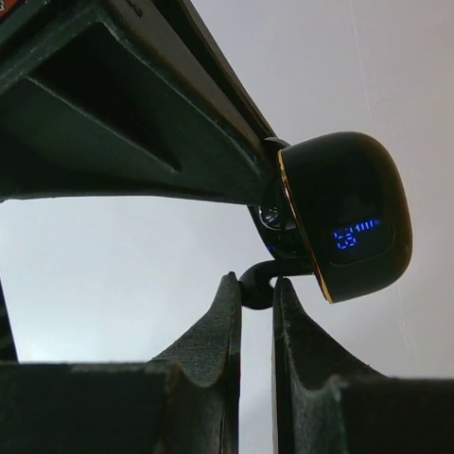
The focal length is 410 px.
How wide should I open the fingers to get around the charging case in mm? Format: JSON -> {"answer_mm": 31}
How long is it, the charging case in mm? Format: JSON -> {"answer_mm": 47}
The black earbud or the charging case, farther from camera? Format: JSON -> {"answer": "black earbud"}
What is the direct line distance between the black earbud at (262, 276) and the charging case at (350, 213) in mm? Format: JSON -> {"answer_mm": 39}
